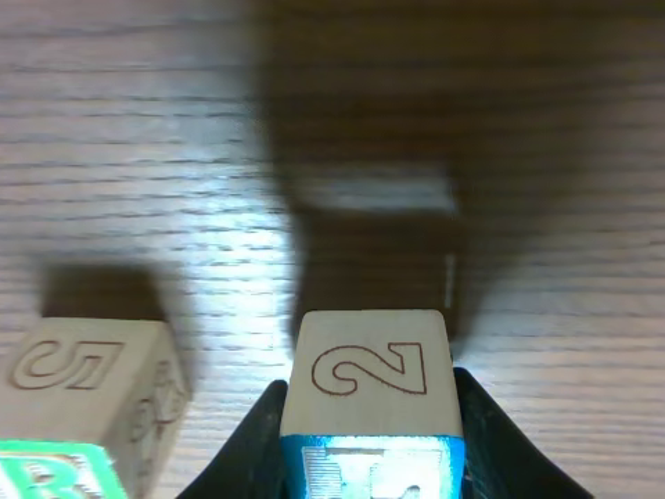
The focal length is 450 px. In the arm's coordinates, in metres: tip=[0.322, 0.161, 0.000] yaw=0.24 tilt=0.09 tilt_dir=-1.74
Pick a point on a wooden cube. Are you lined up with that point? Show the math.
Wooden cube: at (371, 430)
Where the gripper would land: (358, 371)
Offset right in the picture ≈ 0.003 m
Offset up in the picture ≈ 0.016 m, ignoring height (the point only appears below the landing spot because of the viewpoint)
Picture right, in the arm's axes = (cos(yaw), sin(yaw)) = (cos(0.24), sin(0.24)) = (0.971, 0.238)
Picture up, in the arm's axes = (-sin(yaw), cos(yaw)) = (-0.238, 0.971)
Move = offset right × picture right + offset up × picture up = 0.003 × (0.971, 0.238) + 0.016 × (-0.238, 0.971) = (-0.001, 0.016) m
Target = tip + move = (0.322, 0.161) + (-0.001, 0.016) = (0.321, 0.177) m
Length of the move = √((-0.001)² + 0.016²) = 0.016 m
Lined up (within 0.02 m)? 0.016 < 0.02, so yes
